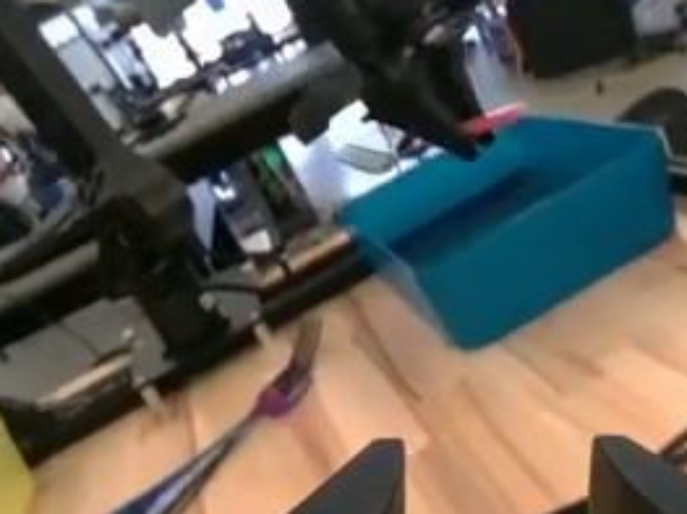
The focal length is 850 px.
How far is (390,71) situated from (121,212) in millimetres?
264

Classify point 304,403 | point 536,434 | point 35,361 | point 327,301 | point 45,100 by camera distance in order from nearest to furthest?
point 536,434 < point 304,403 < point 45,100 < point 327,301 < point 35,361

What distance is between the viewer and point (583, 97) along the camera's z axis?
4.31 metres

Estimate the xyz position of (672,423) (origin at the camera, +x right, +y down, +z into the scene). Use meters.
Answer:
(0.150, 0.076, 0.368)

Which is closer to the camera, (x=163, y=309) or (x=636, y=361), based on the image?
(x=636, y=361)

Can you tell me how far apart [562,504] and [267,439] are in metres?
0.25

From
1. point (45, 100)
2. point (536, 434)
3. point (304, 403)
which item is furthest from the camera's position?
point (45, 100)

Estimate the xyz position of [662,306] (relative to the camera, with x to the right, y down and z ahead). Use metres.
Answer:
(0.182, 0.028, 0.467)

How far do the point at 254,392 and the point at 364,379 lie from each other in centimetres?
10.7

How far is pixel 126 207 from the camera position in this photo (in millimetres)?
687

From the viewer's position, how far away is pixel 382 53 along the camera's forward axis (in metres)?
0.55

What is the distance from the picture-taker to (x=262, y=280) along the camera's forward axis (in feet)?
2.69

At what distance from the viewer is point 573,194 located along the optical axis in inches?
20.07

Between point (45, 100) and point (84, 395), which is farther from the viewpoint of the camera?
point (84, 395)

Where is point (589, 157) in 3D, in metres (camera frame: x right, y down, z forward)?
(0.188, -0.075, 0.638)

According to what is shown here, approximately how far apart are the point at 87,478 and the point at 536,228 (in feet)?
1.27

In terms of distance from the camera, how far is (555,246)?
51.6 centimetres

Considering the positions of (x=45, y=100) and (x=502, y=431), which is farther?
(x=45, y=100)

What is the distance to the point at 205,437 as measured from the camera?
61.4 centimetres

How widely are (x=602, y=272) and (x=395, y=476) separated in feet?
1.54

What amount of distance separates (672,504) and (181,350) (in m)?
0.68

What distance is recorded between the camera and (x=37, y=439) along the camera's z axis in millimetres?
723

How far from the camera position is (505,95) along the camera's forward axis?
4.84m
